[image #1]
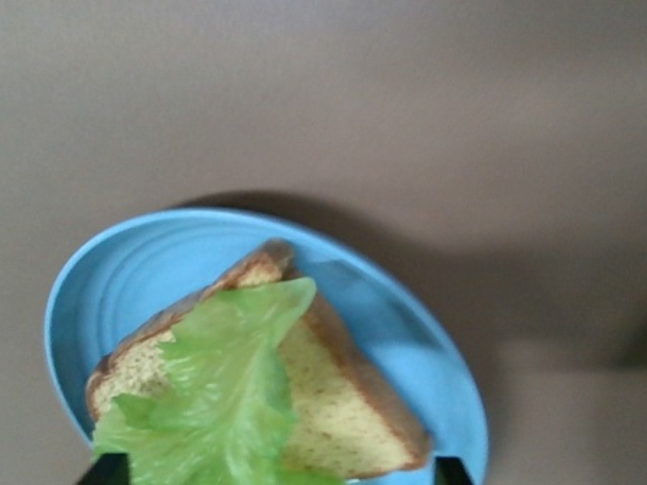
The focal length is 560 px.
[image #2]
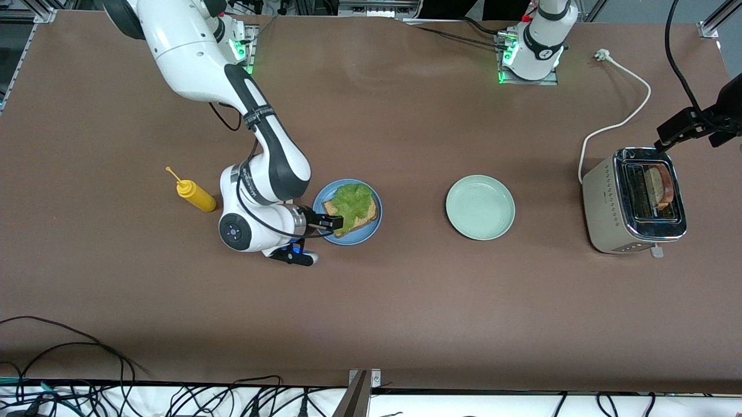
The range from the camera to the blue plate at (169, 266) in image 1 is 22.2 centimeters.
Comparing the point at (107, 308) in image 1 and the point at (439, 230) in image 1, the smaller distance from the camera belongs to the point at (439, 230) in image 1.
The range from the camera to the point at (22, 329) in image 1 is 29.3 centimeters.
